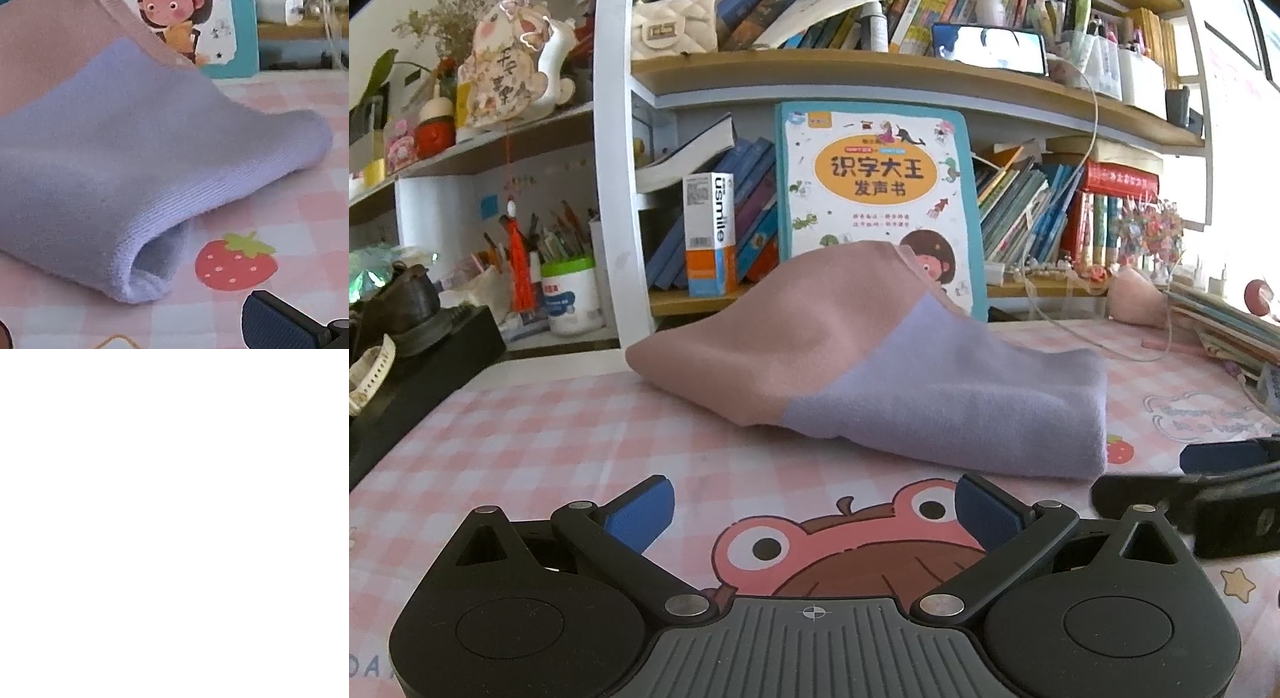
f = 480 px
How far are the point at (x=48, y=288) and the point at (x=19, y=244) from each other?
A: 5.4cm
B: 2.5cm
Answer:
B
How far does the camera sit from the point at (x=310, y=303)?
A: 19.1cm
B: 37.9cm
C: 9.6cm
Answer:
A
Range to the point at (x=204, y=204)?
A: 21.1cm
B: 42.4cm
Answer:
A
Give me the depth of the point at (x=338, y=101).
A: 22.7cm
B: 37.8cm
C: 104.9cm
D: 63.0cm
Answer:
B
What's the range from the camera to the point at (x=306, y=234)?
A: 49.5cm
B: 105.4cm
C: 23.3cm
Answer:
C
